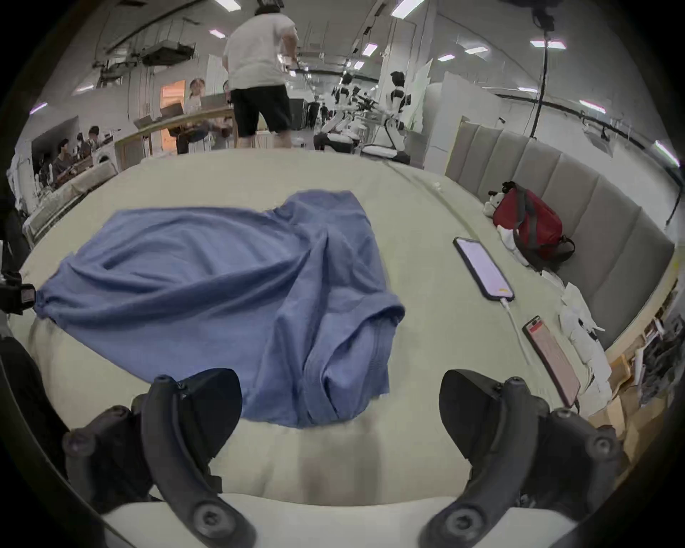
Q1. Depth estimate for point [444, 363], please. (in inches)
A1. About 7.2 inches.

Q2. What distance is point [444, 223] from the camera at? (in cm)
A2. About 43.4 centimetres.

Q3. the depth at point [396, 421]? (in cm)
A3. About 13.8 centimetres.

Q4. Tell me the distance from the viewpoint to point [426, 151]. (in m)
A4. About 2.487 metres.

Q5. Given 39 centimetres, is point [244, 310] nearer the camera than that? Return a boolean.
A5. True

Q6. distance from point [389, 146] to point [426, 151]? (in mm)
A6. About 578 millimetres.

